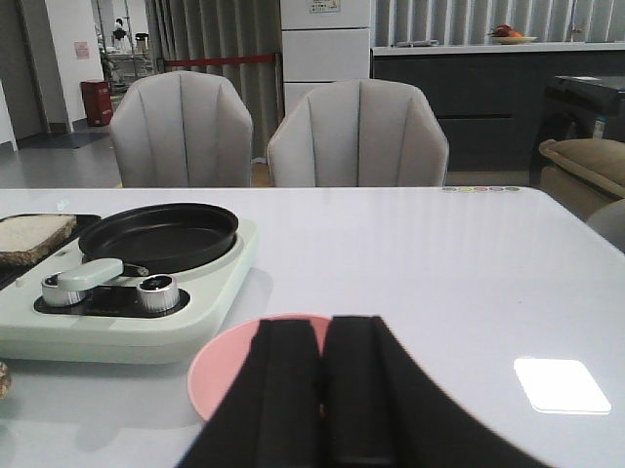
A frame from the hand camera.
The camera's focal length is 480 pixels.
(1) Distance of the spot at pixel <137, 331> from camera < 0.17 meters?
Solution: Nope
(2) Camera-to-spot at pixel <347, 50> range? Roughly is fine.
Solution: Close to 3.10 meters.
(3) Would you say the spot at pixel <361, 94> sits under 0.79 meters away from the camera?
Solution: Nope
(4) How far does the camera sit from the spot at pixel <285, 338>? Roughly is fine.
Solution: It's 0.10 meters away.
(5) How far apart are the spot at pixel <285, 338> and the spot at pixel <137, 331> in real space, point to point? Roughly is fine.
Solution: approx 0.31 meters
